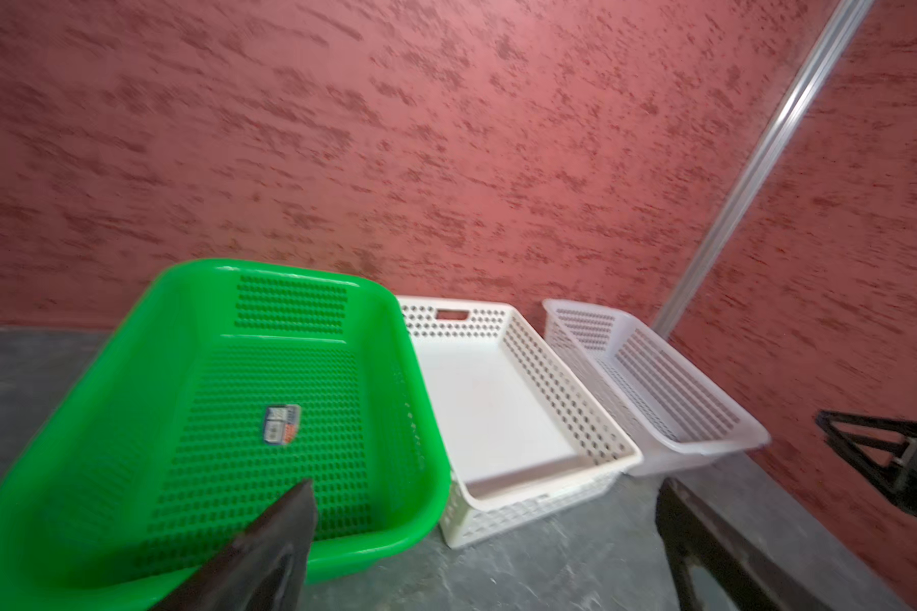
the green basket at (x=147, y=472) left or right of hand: left
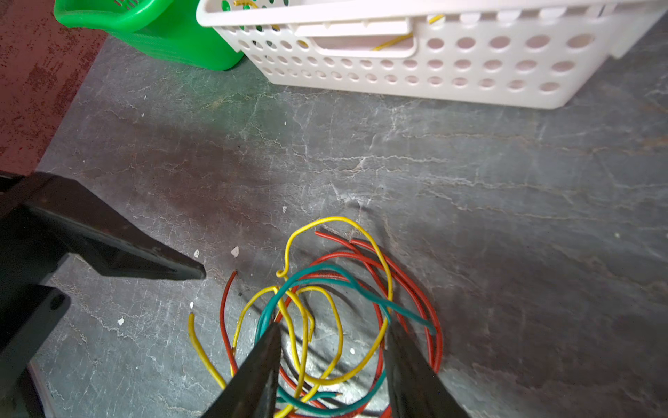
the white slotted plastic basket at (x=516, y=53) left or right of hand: right
